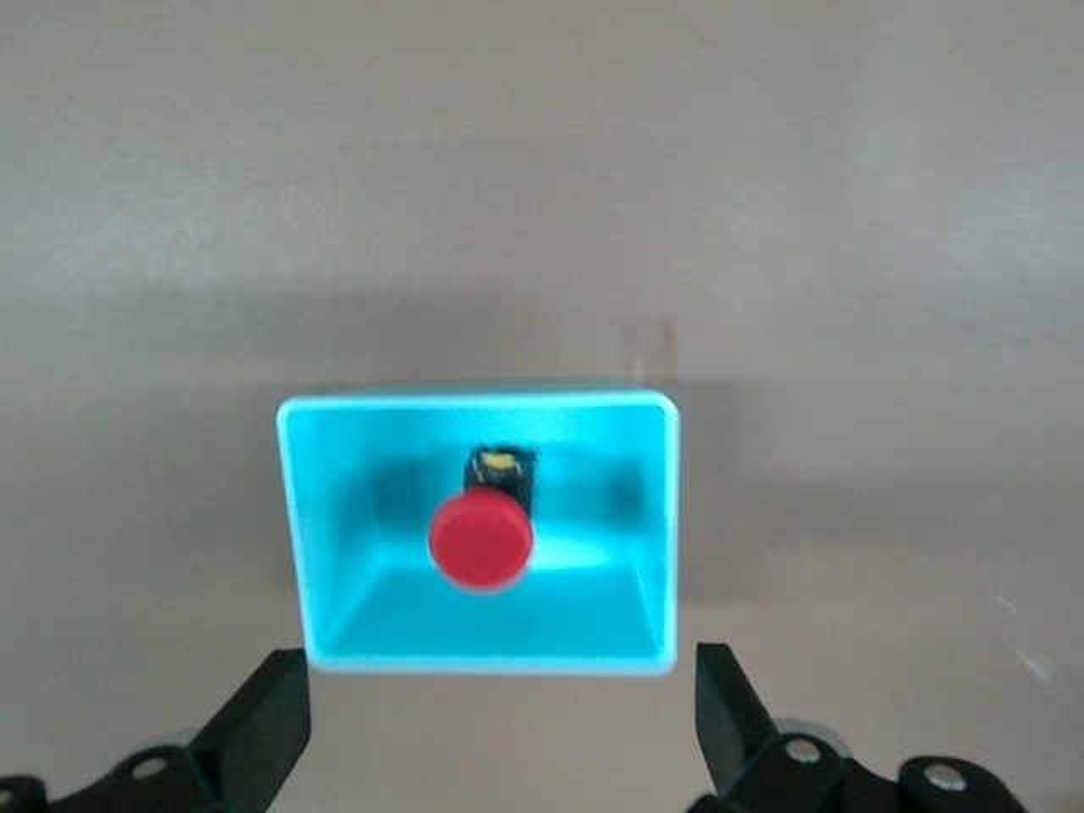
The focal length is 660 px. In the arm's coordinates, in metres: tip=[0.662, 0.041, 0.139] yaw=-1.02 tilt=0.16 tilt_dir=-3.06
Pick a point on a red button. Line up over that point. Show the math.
Red button: pixel (480, 541)
Spot straight below the gripper: (533, 540)
Error right in the picture ≈ -0.018 m
Error up in the picture ≈ 0.001 m
Picture right, in the arm's axes = (cos(yaw), sin(yaw)) = (cos(-1.02), sin(-1.02)) = (0.523, -0.852)
Picture up, in the arm's axes = (-sin(yaw), cos(yaw)) = (0.852, 0.523)
Move = error right × picture right + error up × picture up = -0.018 × (0.523, -0.852) + 0.001 × (0.852, 0.523) = (-0.009, 0.016) m
Target = tip + move = (0.662, 0.041) + (-0.009, 0.016) = (0.653, 0.057) m
Distance to move = √((-0.009)² + 0.016²) = 0.018 m
Lined up to begin with (within 0.02 m)? 0.018 < 0.02, so yes
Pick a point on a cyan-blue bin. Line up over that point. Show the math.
Cyan-blue bin: pixel (305, 507)
Spot straight below the gripper: (533, 540)
Error right in the picture ≈ -0.086 m
Error up in the picture ≈ 0.009 m
Picture right, in the arm's axes = (cos(yaw), sin(yaw)) = (cos(-1.02), sin(-1.02)) = (0.523, -0.852)
Picture up, in the arm's axes = (-sin(yaw), cos(yaw)) = (0.852, 0.523)
Move = error right × picture right + error up × picture up = -0.086 × (0.523, -0.852) + 0.009 × (0.852, 0.523) = (-0.037, 0.078) m
Target = tip + move = (0.662, 0.041) + (-0.037, 0.078) = (0.625, 0.119) m
Distance to move = √((-0.037)² + 0.078²) = 0.086 m
Lined up to begin with (within 0.02 m)? 0.086 ≥ 0.02, so no
